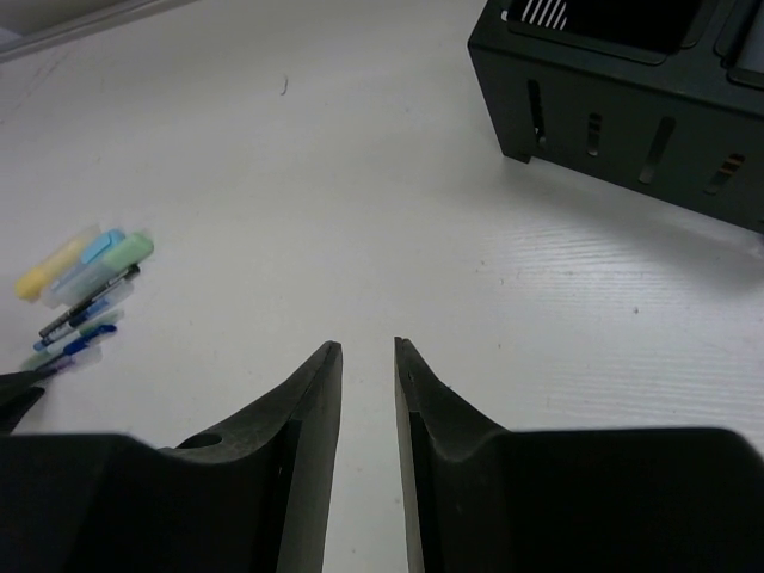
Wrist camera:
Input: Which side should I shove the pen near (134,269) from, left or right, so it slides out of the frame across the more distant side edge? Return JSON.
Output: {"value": "left"}
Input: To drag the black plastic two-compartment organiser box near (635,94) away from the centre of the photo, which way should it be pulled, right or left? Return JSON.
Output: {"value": "right"}
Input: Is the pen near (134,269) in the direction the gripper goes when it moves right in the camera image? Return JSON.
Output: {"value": "no"}
